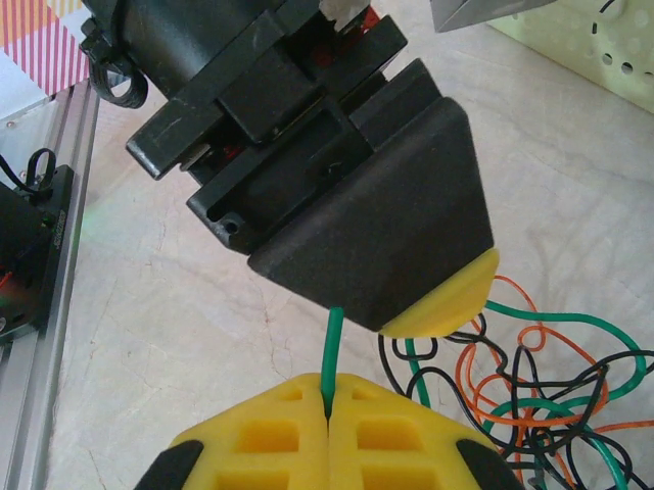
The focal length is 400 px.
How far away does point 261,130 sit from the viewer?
0.082 metres

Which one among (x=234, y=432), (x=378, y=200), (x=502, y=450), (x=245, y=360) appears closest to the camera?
(x=234, y=432)

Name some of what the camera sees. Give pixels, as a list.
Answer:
- green cable (332, 347)

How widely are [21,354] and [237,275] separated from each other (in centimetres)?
17.4

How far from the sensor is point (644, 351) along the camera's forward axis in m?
0.171

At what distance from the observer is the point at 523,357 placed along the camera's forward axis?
0.188m

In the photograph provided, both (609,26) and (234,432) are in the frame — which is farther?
(609,26)

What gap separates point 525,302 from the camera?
7.98 inches

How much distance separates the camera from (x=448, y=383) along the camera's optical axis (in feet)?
0.630

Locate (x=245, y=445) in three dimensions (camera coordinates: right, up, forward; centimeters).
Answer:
(-1.3, -3.5, 7.0)

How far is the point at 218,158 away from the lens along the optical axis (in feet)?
0.312

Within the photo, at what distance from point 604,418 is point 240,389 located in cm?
17.3

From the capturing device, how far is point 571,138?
0.252 m

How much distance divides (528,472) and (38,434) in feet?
0.892

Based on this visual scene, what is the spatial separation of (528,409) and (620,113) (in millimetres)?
200

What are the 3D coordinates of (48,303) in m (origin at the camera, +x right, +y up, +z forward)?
(-0.213, -0.045, 0.310)

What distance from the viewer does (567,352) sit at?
0.603ft

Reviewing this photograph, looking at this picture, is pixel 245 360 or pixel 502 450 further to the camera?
pixel 245 360
